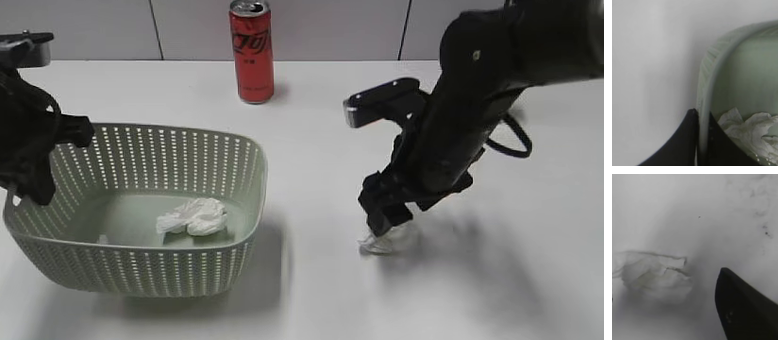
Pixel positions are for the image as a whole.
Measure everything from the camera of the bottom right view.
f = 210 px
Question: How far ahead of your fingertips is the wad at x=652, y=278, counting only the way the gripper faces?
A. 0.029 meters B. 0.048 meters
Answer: A.

